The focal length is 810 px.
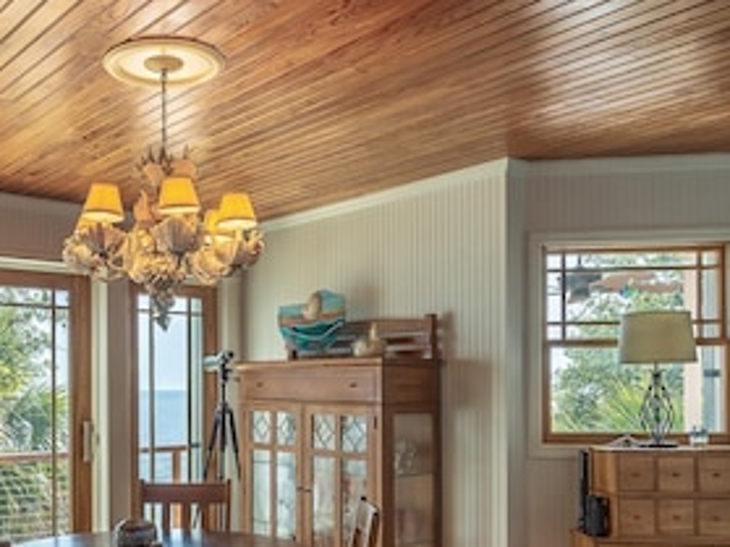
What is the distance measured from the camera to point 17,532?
4.36m

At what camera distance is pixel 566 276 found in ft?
14.9

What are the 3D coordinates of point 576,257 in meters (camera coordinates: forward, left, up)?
(4.56, -1.06, 0.05)

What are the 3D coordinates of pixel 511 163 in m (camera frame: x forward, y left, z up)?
(4.34, -0.68, 0.52)

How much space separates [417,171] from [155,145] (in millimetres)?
1416

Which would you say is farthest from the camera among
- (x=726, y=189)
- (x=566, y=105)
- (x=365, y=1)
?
(x=726, y=189)

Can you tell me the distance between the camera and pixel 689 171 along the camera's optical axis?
449 cm

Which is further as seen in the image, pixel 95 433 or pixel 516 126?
pixel 95 433

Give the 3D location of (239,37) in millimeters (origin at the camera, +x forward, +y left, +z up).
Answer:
(2684, 416, 739)

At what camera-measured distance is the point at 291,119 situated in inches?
139

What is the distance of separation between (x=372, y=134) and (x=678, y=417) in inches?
85.8

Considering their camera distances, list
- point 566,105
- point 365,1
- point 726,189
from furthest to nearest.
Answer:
point 726,189, point 566,105, point 365,1

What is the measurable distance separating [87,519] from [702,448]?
11.0ft

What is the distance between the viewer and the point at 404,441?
4.27 m

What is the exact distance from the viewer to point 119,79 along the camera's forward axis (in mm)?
2881

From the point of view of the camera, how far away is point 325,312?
4.71 metres

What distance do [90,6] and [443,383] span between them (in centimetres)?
279

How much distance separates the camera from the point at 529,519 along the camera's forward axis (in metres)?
4.23

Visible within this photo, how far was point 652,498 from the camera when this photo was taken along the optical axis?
3947mm

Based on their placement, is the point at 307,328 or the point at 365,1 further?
the point at 307,328

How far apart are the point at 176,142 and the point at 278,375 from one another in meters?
1.55

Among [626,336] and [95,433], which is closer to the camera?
[626,336]

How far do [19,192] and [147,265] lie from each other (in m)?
2.32
